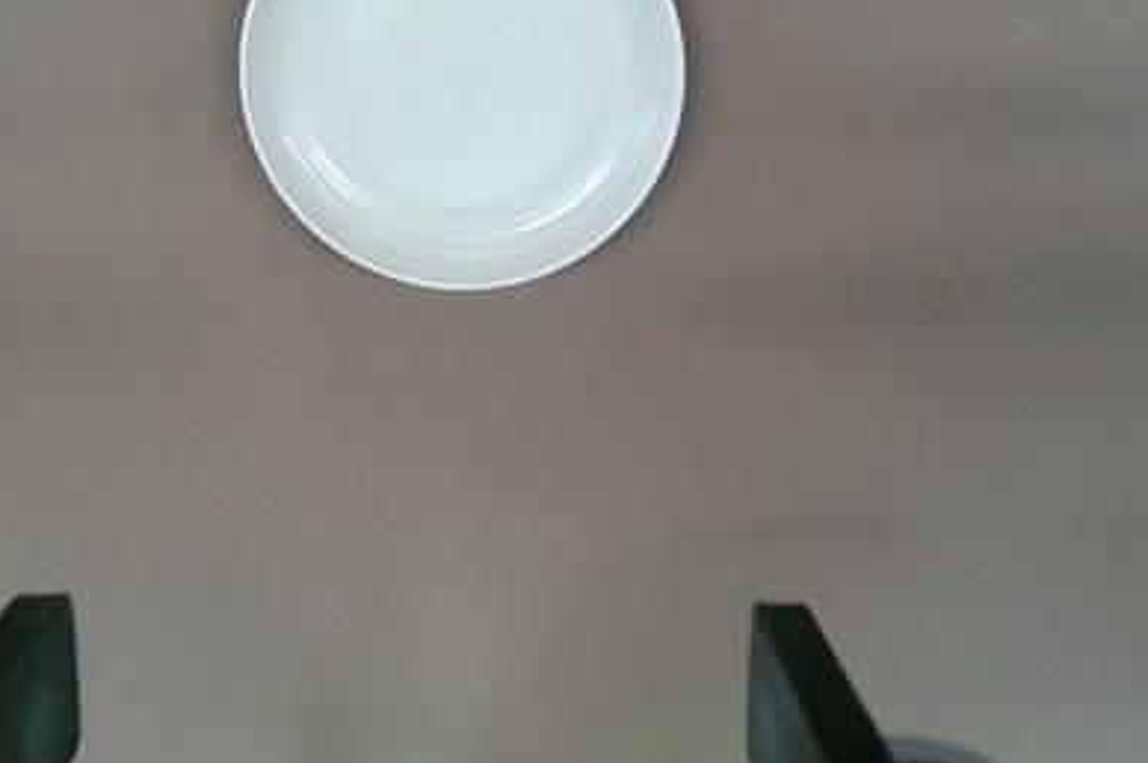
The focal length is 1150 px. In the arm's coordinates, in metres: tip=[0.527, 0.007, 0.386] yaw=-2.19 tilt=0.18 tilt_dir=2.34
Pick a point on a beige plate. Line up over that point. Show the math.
Beige plate: at (466, 69)
Where the gripper would land: (492, 103)
Gap right in the picture ≈ -0.013 m
Gap up in the picture ≈ 0.017 m
Picture right, in the arm's axes = (cos(yaw), sin(yaw)) = (cos(-2.19), sin(-2.19)) = (-0.580, -0.814)
Picture up, in the arm's axes = (-sin(yaw), cos(yaw)) = (0.814, -0.580)
Move = gap right · picture right + gap up · picture up = -0.013 · (-0.580, -0.814) + 0.017 · (0.814, -0.580) = (0.021, 0.001) m
Goal = tip + move = (0.527, 0.007) + (0.021, 0.001) = (0.548, 0.008) m
Distance to move = √(0.021² + 0.001²) = 0.021 m
Lined up to begin with (within 0.02 m)? 0.021 ≥ 0.02, so no
